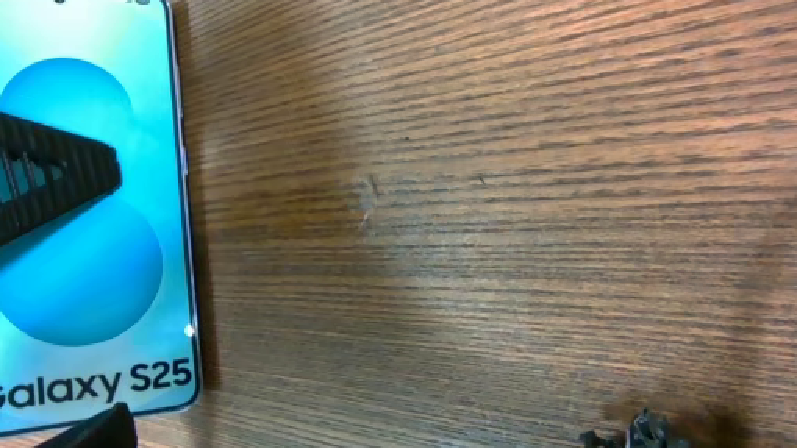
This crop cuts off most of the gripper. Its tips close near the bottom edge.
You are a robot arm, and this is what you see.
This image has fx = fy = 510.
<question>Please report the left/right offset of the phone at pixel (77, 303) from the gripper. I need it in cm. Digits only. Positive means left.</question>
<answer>+9.3</answer>
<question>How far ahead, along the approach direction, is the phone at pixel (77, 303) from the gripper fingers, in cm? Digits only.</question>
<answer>6.1</answer>
